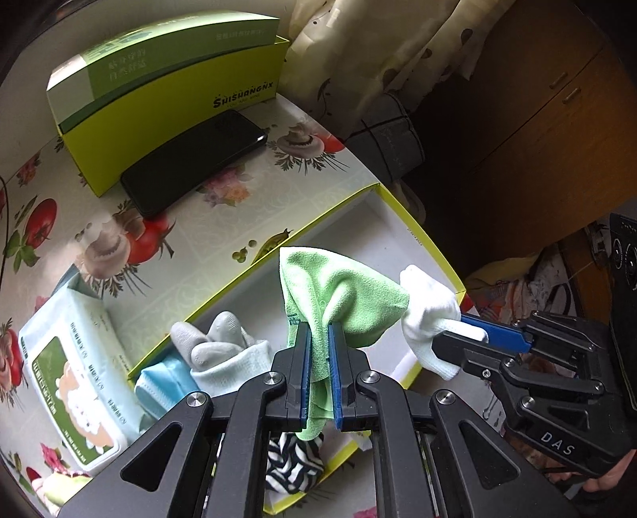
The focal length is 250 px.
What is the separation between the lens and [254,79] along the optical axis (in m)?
0.23

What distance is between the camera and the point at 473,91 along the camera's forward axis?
504mm

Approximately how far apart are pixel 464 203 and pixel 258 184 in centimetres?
84.5

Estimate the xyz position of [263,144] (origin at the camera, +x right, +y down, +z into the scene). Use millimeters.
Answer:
(-62, -142, 253)

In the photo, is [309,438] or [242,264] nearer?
[309,438]

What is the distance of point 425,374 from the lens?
22.3 cm

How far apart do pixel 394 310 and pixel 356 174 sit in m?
0.20

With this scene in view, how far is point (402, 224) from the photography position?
0.25m

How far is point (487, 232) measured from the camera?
783mm

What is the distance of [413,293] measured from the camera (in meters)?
0.14

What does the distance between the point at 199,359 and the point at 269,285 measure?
91mm

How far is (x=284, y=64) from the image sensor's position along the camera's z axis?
268 mm

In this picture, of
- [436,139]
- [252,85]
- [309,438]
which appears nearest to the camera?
[309,438]

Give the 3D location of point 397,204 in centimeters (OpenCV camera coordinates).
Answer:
(8.2, -6.5, 23.5)

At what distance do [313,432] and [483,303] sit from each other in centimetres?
88.3

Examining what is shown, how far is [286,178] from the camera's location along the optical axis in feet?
0.81

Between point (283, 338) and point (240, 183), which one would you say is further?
point (240, 183)

